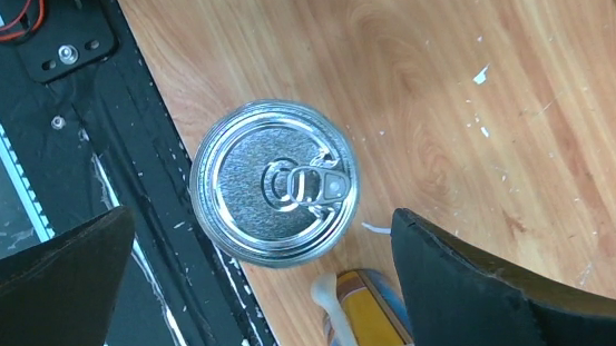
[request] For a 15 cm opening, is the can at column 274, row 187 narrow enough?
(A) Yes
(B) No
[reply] (A) Yes
